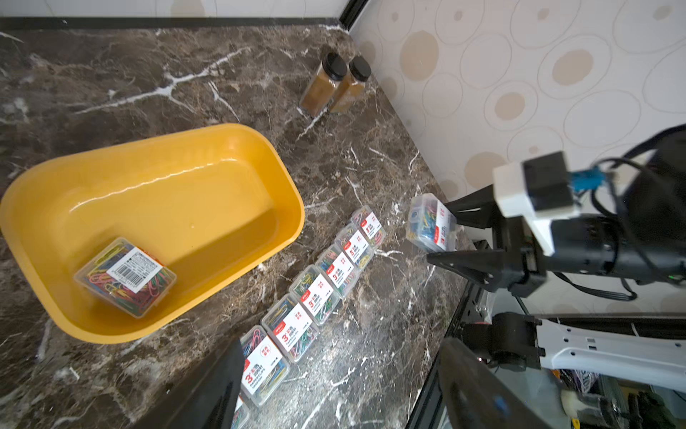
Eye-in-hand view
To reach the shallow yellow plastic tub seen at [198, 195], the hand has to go left.
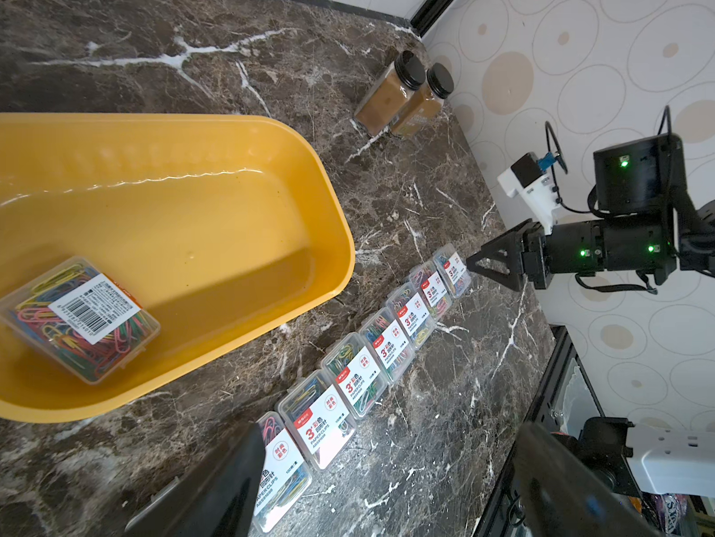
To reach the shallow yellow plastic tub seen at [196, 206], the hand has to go left.
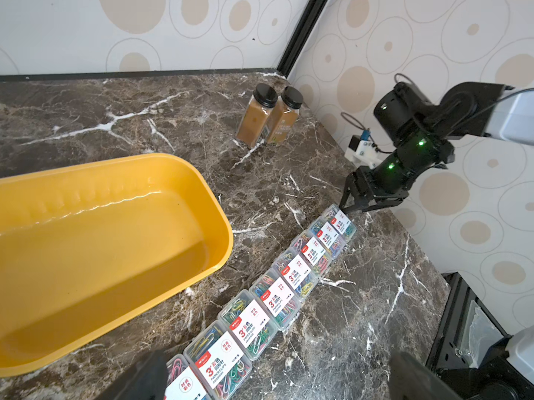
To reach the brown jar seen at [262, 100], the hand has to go left.
